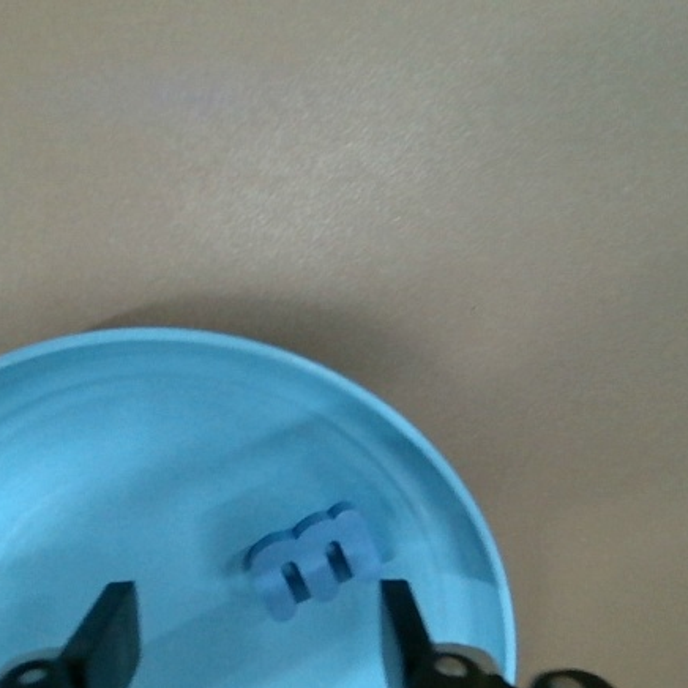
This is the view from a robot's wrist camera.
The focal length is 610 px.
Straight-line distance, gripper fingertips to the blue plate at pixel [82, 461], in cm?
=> 6.3
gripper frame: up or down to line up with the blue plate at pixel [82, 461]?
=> up
